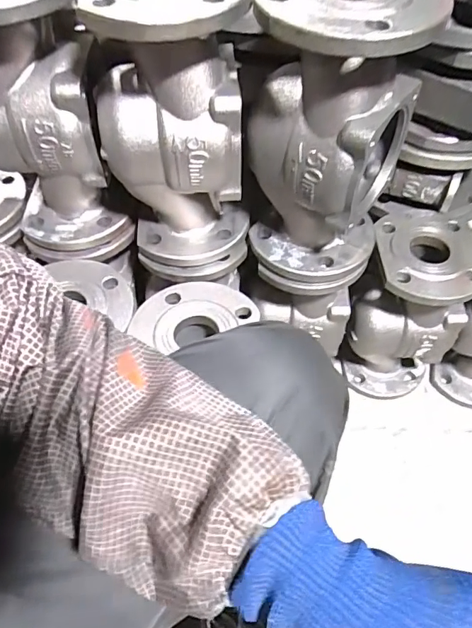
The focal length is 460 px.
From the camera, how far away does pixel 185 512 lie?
0.20 metres

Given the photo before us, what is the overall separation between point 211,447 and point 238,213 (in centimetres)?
45.3

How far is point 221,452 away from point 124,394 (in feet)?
0.20

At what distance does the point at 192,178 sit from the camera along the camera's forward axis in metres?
0.50

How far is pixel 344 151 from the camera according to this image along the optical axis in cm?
42.5

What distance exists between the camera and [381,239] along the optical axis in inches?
23.69

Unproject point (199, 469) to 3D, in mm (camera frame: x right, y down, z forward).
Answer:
(-17, 71, 203)

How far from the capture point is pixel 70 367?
225mm

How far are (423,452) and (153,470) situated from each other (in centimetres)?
63.7

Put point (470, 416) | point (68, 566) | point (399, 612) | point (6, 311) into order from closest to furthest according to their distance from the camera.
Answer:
point (399, 612) → point (6, 311) → point (68, 566) → point (470, 416)

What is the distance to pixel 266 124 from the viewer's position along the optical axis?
17.91 inches

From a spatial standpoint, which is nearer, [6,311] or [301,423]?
[6,311]

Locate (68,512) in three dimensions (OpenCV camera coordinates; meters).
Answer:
(-0.088, 0.105, 0.235)

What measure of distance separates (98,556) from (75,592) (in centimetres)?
8.1

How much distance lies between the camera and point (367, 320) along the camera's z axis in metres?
0.66

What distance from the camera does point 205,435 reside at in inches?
7.87

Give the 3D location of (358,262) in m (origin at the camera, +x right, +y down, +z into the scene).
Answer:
(0.147, -0.061, 0.556)

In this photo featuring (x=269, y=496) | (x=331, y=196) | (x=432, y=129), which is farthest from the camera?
(x=432, y=129)

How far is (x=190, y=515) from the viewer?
20.3 cm

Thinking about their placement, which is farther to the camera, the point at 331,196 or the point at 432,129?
the point at 432,129

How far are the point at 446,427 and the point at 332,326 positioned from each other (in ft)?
0.91

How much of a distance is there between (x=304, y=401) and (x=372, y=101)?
0.29m

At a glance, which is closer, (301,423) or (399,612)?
(399,612)
